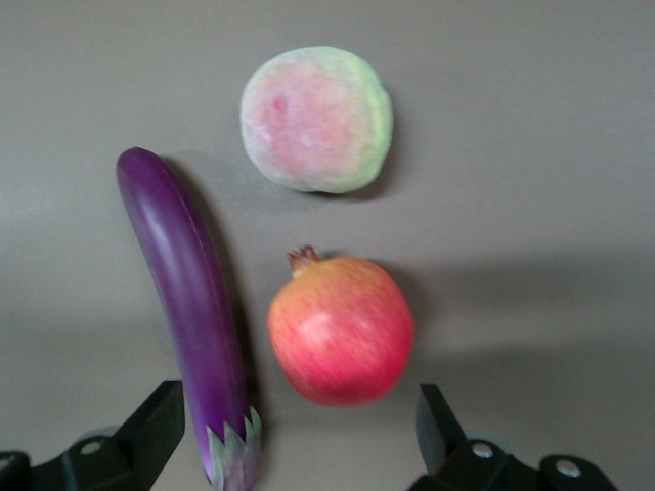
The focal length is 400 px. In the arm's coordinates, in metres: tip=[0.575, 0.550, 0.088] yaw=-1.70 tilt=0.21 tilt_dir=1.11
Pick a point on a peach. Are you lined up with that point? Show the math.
Peach: at (317, 119)
Spot straight below the gripper: (313, 375)
Offset right in the picture ≈ 0.004 m
Offset up in the picture ≈ 0.116 m
Picture right, in the arm's axes = (cos(yaw), sin(yaw)) = (cos(-1.70), sin(-1.70)) = (-0.129, -0.992)
Picture up, in the arm's axes = (-sin(yaw), cos(yaw)) = (0.992, -0.129)
Move = offset right * picture right + offset up * picture up = 0.004 * (-0.129, -0.992) + 0.116 * (0.992, -0.129) = (0.115, -0.019) m
Goal = tip + move = (0.575, 0.550) + (0.115, -0.019) = (0.690, 0.531) m
Distance to move = sqrt(0.115^2 + (-0.019)^2) = 0.117 m
Lined up (within 0.02 m)? 0.117 >= 0.02, so no
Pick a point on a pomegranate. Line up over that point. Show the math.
Pomegranate: at (341, 330)
Spot straight below the gripper: (313, 375)
Offset right in the picture ≈ 0.013 m
Offset up in the picture ≈ 0.022 m
Picture right, in the arm's axes = (cos(yaw), sin(yaw)) = (cos(-1.70), sin(-1.70)) = (-0.129, -0.992)
Picture up, in the arm's axes = (-sin(yaw), cos(yaw)) = (0.992, -0.129)
Move = offset right * picture right + offset up * picture up = 0.013 * (-0.129, -0.992) + 0.022 * (0.992, -0.129) = (0.020, -0.016) m
Goal = tip + move = (0.575, 0.550) + (0.020, -0.016) = (0.595, 0.534) m
Distance to move = sqrt(0.020^2 + (-0.016)^2) = 0.026 m
Lined up to begin with (within 0.02 m)? 0.026 >= 0.02, so no
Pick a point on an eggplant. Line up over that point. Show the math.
Eggplant: at (184, 317)
Spot straight below the gripper: (313, 375)
Offset right in the picture ≈ -0.083 m
Offset up in the picture ≈ 0.017 m
Picture right, in the arm's axes = (cos(yaw), sin(yaw)) = (cos(-1.70), sin(-1.70)) = (-0.129, -0.992)
Picture up, in the arm's axes = (-sin(yaw), cos(yaw)) = (0.992, -0.129)
Move = offset right * picture right + offset up * picture up = -0.083 * (-0.129, -0.992) + 0.017 * (0.992, -0.129) = (0.028, 0.080) m
Goal = tip + move = (0.575, 0.550) + (0.028, 0.080) = (0.603, 0.630) m
Distance to move = sqrt(0.028^2 + 0.080^2) = 0.085 m
Lined up to begin with (within 0.02 m)? 0.085 >= 0.02, so no
